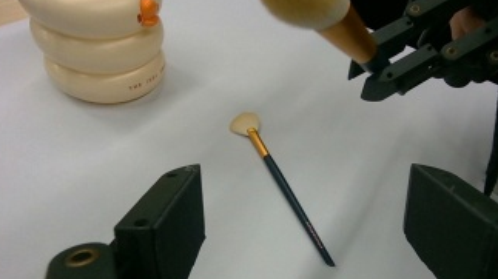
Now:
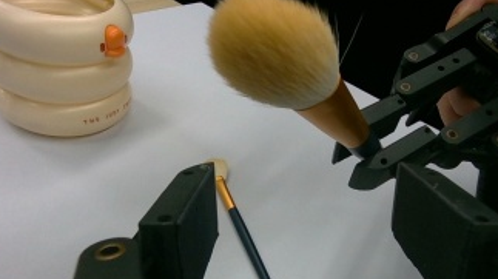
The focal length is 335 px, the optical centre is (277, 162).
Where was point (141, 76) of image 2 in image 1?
[169, 40]
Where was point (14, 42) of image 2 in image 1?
[64, 21]
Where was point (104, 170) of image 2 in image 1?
[150, 130]
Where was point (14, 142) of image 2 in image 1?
[73, 111]
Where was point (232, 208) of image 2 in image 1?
[266, 156]
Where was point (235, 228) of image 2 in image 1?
[270, 173]
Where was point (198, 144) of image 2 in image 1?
[229, 100]
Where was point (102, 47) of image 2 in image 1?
[139, 17]
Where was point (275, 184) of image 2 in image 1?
[303, 132]
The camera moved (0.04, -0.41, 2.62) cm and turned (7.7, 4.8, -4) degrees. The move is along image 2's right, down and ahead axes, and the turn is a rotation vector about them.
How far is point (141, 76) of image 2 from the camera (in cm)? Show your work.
Same point in image 1: (169, 40)
Lens distortion: small
Corrected for the turn = (169, 40) rotated by (-7.7, -4.8, 4) degrees = (149, 78)
Parallax in x = 149 - 141 = 8 px, too small to triangulate
Depth by eye ≈ 35.8 cm
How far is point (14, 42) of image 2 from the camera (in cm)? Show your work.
Same point in image 1: (64, 21)
Lens distortion: small
Corrected for the turn = (64, 21) rotated by (-7.7, -4.8, 4) degrees = (44, 50)
Parallax in x = 44 - 14 = 30 px
Pixels from centre = 44 - 277 = -233 px
Depth = (focal length * move right - pixels from centre * move ahead) / parallax = (335 * 0.04 - (-233) * 2.62) / 30 = (13.4 - (-610.46)) / 30 = 623.86 / 30 = 20.8 cm
